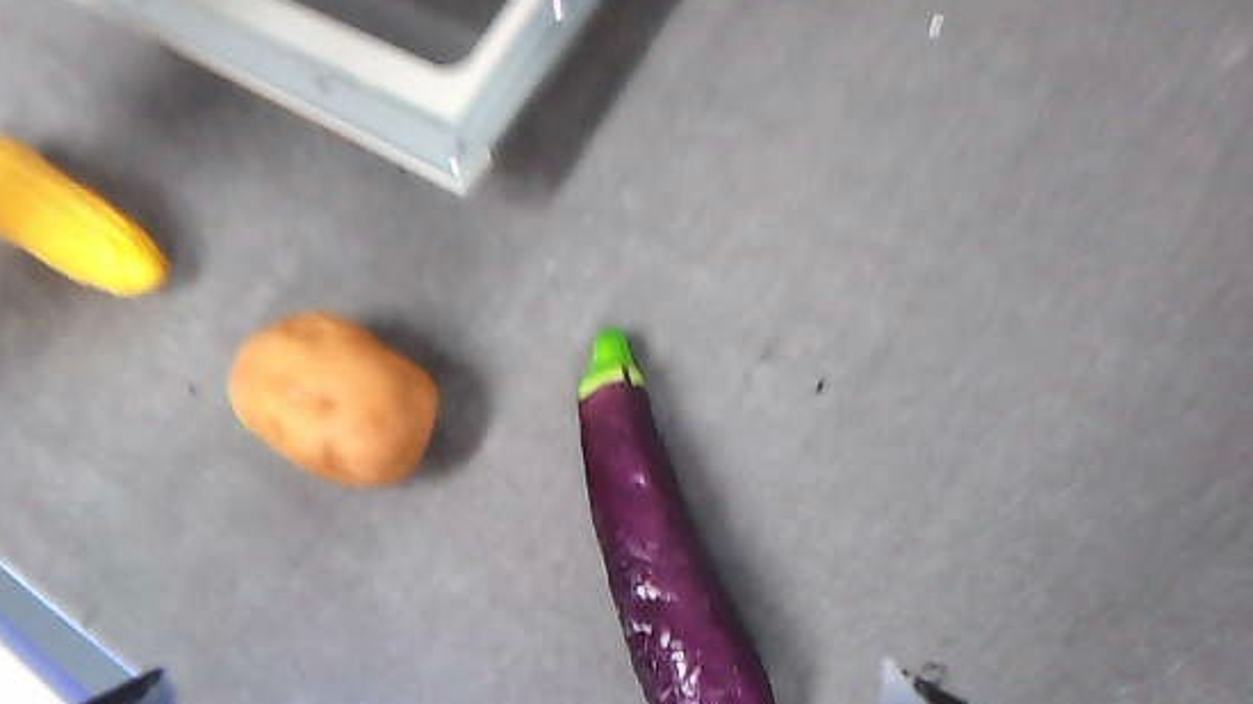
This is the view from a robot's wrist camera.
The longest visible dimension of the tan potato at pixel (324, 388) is 85 mm.
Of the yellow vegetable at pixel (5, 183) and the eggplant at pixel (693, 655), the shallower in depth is the eggplant.
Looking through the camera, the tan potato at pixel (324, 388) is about 390 mm away.
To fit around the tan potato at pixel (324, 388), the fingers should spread 59 mm.
